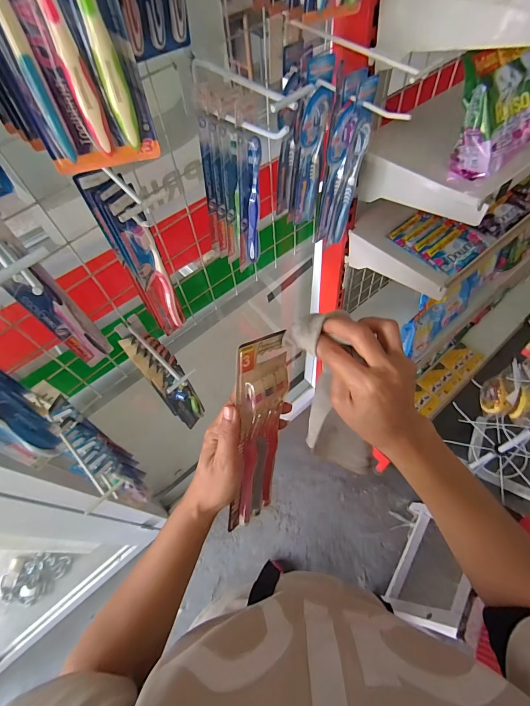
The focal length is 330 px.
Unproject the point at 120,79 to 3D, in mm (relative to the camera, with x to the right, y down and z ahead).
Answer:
(-86, -163, 199)

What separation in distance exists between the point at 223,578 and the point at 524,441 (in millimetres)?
1123

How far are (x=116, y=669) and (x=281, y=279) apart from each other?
90.2cm

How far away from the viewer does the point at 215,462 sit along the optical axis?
313mm

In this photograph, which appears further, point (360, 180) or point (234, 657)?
point (360, 180)

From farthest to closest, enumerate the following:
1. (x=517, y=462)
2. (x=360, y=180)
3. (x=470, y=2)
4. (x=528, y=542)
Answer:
(x=517, y=462) → (x=360, y=180) → (x=470, y=2) → (x=528, y=542)

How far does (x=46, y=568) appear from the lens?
130.8cm

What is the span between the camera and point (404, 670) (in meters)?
0.247

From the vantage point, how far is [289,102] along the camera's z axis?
0.991ft

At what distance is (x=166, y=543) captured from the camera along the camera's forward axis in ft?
1.088

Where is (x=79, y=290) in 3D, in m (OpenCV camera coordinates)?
(-0.351, -0.118, 0.631)

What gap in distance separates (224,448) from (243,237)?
31.8 cm

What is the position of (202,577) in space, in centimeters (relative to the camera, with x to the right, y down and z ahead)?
(-23.7, 85.3, 127.0)

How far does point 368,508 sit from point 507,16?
141.2cm

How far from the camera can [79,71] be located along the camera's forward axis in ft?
0.628

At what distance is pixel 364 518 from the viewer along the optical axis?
132.9 centimetres

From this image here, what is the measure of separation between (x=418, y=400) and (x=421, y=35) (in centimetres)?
118.2

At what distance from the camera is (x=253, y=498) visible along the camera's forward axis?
14.61 inches

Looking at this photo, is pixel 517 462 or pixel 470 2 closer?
pixel 470 2

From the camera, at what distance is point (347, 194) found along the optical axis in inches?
19.75

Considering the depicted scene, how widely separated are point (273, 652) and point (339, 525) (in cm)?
117.2

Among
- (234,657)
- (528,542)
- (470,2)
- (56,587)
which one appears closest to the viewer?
(234,657)

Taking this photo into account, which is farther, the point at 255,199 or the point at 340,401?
the point at 255,199
